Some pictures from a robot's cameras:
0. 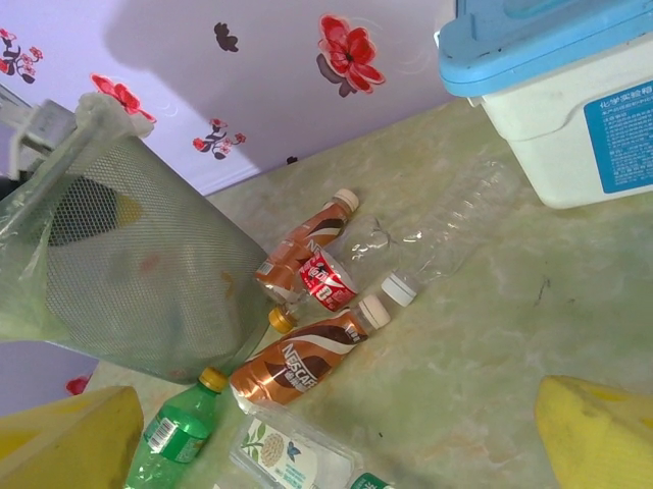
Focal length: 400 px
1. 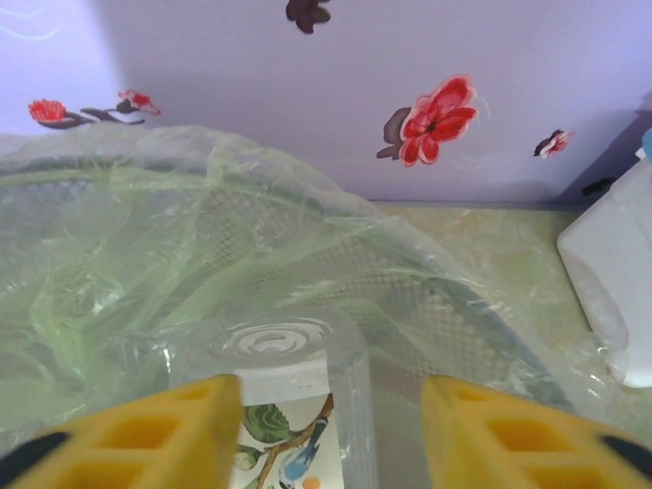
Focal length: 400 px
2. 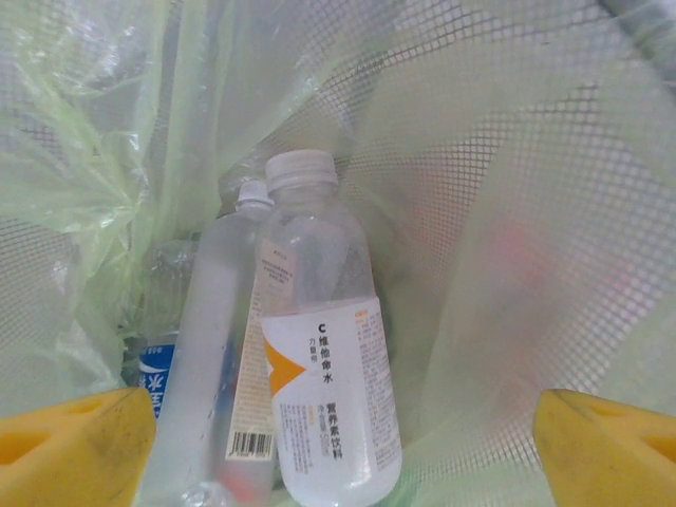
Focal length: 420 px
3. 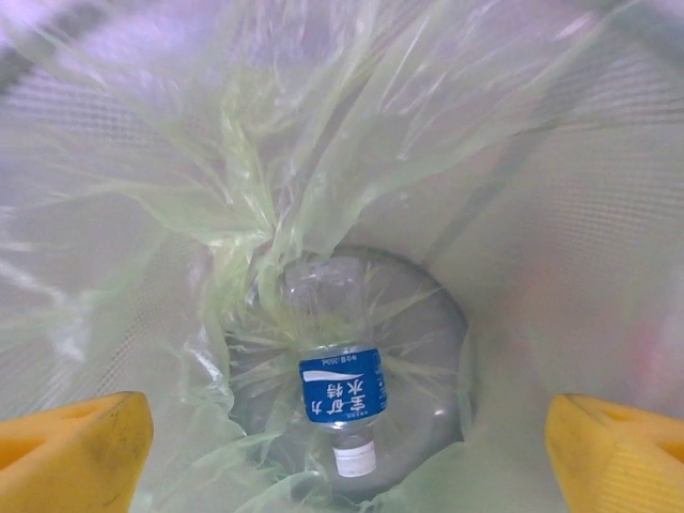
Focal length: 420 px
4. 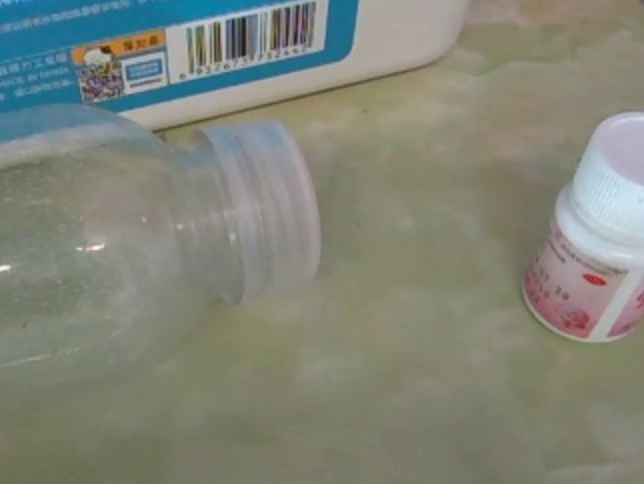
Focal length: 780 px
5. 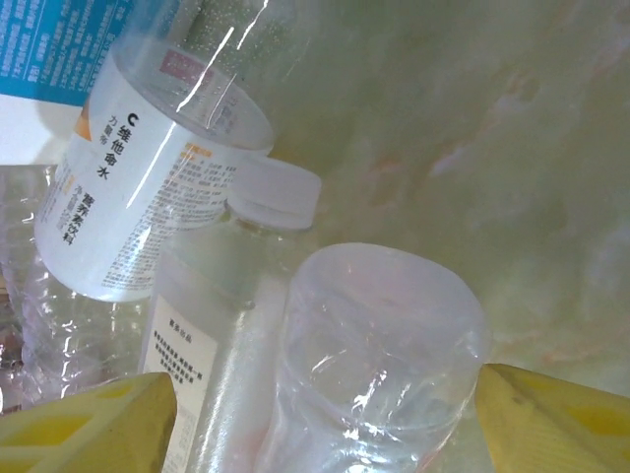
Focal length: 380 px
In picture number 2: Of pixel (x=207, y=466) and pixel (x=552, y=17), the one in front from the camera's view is pixel (x=552, y=17).
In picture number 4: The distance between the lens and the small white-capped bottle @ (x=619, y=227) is 173 millimeters.
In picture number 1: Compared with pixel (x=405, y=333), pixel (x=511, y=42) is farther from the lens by 190 millimeters.
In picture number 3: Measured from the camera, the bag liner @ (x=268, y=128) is 172 millimeters away.
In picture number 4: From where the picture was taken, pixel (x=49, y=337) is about 152 millimeters away.
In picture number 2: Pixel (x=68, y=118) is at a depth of 147 millimeters.
